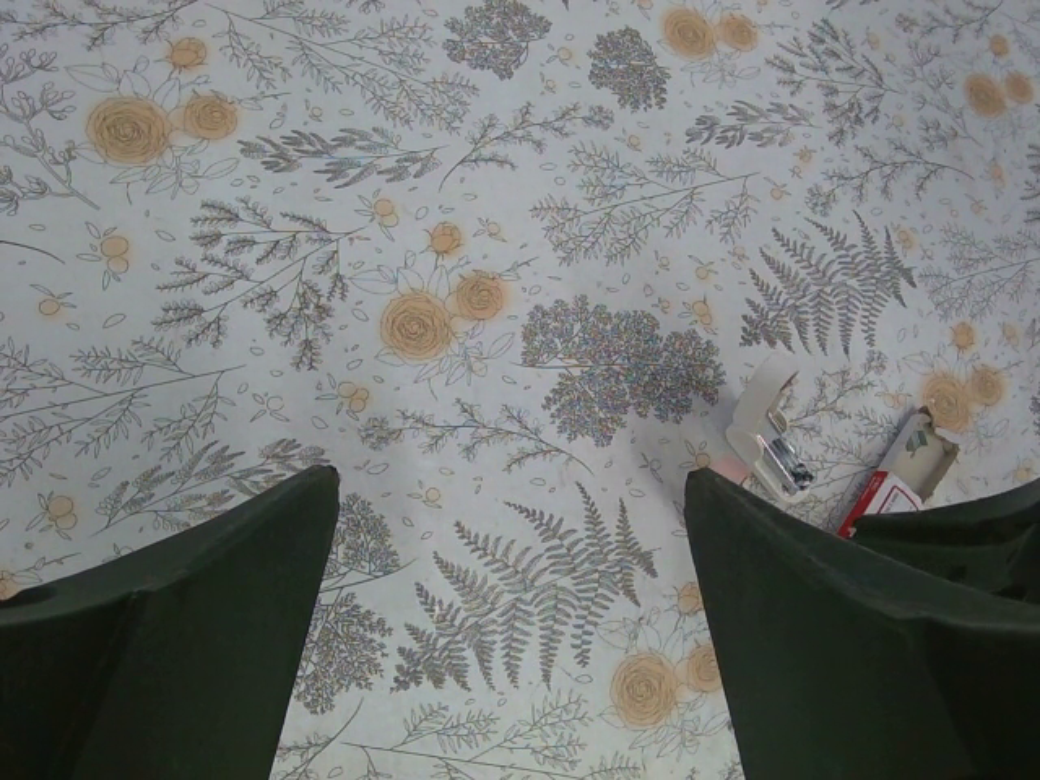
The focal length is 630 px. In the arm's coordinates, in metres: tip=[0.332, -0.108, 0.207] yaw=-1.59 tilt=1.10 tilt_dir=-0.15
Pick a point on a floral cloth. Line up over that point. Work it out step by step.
Floral cloth: pixel (467, 252)
Spot straight below the gripper: (418, 508)
Error right in the image ≈ 0.021 m
Error up in the image ≈ 0.145 m
Image right, in the arm's axes = (cos(yaw), sin(yaw)) = (cos(-1.59), sin(-1.59)) = (-0.019, -1.000)
Image up, in the arm's axes = (-sin(yaw), cos(yaw)) = (1.000, -0.019)
Move = error right × image right + error up × image up = 0.021 × (-0.019, -1.000) + 0.145 × (1.000, -0.019) = (0.145, -0.024) m
Goal = tip + move = (0.332, -0.108) + (0.145, -0.024) = (0.477, -0.132) m
Distance to move = √(0.145² + (-0.024)²) = 0.147 m
Lined up before the move (within 0.02 m)? 0.147 ≥ 0.02, so no
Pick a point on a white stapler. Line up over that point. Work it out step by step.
White stapler: pixel (756, 431)
Spot straight below the gripper: (418, 508)
Error right in the image ≈ 0.189 m
Error up in the image ≈ 0.045 m
Image right, in the arm's axes = (cos(yaw), sin(yaw)) = (cos(-1.59), sin(-1.59)) = (-0.019, -1.000)
Image up, in the arm's axes = (-sin(yaw), cos(yaw)) = (1.000, -0.019)
Move = error right × image right + error up × image up = 0.189 × (-0.019, -1.000) + 0.045 × (1.000, -0.019) = (0.041, -0.190) m
Goal = tip + move = (0.332, -0.108) + (0.041, -0.190) = (0.373, -0.298) m
Distance to move = √(0.041² + (-0.190)²) = 0.194 m
Lined up before the move (within 0.02 m)? 0.194 ≥ 0.02, so no
